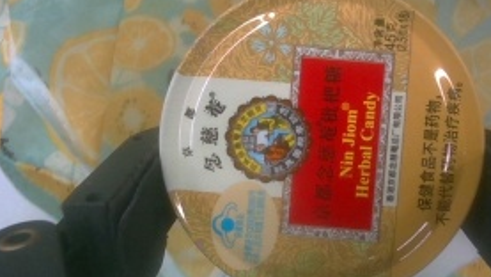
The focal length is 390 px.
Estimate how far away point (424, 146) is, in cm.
7.4
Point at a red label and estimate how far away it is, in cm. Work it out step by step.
Location: (342, 84)
Opposite edges: (331, 227), (345, 59)
Size in the image = √((345 − 331)² + (227 − 59)²) = 169 px
Actual size ≈ 3.2 cm
Distance from the camera = focal length × actual size / size in the image = 390 × 3.2 / 169 = 7.4 cm
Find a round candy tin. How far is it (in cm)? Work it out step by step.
Location: (321, 125)
Opposite edges: (162, 142), (483, 142)
Size in the image = 483 − 162 = 321 px
Actual size ≈ 6.2 cm
Distance from the camera = focal length × actual size / size in the image = 390 × 6.2 / 321 = 7.5 cm
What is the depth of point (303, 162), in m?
0.073
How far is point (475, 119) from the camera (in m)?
0.074
